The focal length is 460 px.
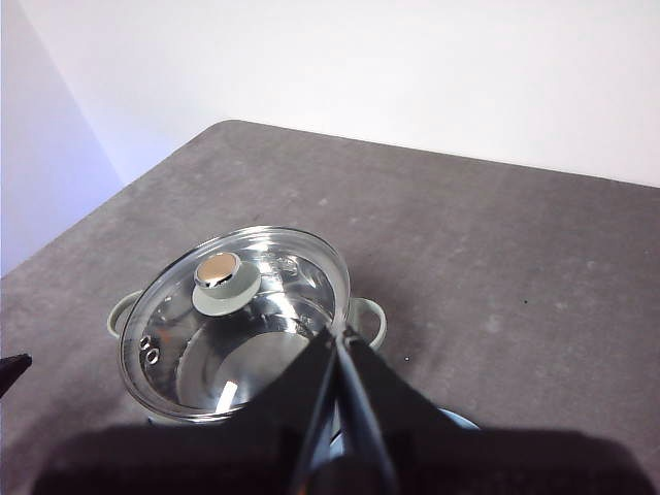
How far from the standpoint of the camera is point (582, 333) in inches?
21.21

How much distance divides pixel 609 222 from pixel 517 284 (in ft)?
0.58

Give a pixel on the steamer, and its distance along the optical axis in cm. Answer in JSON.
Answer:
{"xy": [356, 315], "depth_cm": 46.1}

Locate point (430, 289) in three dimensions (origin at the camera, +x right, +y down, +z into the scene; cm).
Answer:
(12.4, 5.8, 62.5)

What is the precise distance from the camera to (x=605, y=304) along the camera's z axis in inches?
22.09

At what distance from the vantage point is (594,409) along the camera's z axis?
47.5 centimetres

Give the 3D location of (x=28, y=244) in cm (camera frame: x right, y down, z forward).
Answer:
(-96.9, -0.3, 146.1)

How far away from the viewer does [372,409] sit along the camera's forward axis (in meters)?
0.08

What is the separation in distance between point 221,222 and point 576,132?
0.59 m

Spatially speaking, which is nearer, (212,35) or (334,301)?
(334,301)

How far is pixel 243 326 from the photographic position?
0.59m

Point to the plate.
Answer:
[454, 418]

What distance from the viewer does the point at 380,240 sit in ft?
2.33

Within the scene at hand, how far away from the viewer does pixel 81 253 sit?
811 mm

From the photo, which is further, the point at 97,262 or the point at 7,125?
the point at 7,125

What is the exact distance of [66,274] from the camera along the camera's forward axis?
0.78 metres

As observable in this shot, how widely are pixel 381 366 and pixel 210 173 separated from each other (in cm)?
89.7

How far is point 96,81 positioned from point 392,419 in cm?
149.6

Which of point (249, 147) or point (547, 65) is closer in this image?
point (547, 65)
